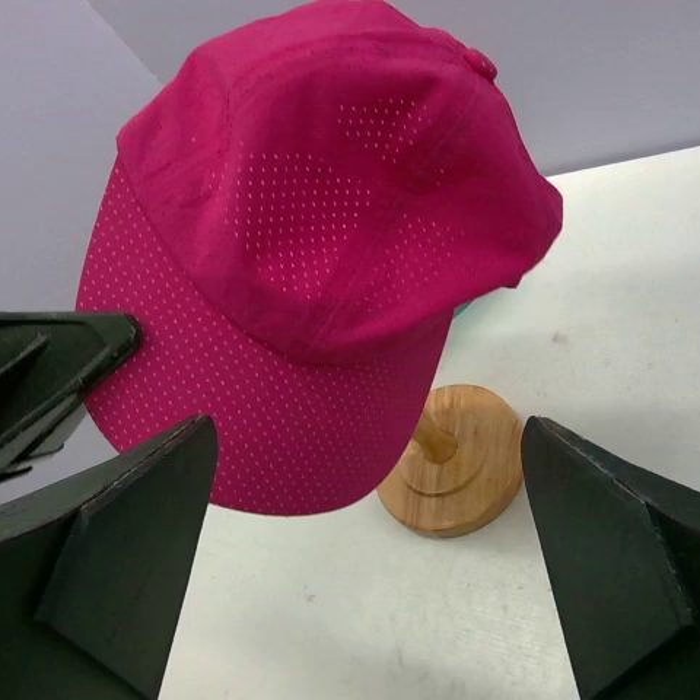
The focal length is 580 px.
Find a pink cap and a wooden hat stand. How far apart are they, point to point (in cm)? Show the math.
Pink cap: at (328, 183), depth ≈ 20.7 cm
Wooden hat stand: at (454, 480), depth ≈ 52.3 cm
Difference in the image plane ≈ 20.2 cm
Depth difference = 52.3 − 20.7 = 31.6 cm
Straight-line distance = √(difference in the image plane² + depth difference²) = √(20.2² + 31.6²) = 37.5 cm
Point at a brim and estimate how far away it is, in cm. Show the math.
Pixel: (311, 433)
Edges: (79, 293), (407, 443)
Size in the image = √((407 − 79)² + (443 − 293)²) = 361 px
Physical size ≈ 16.1 cm
Depth = focal length × physical size / size in the image = 580 × 16.1 / 361 = 25.9 cm
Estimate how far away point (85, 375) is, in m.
0.218
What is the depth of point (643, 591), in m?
0.081
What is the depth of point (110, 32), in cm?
76.6
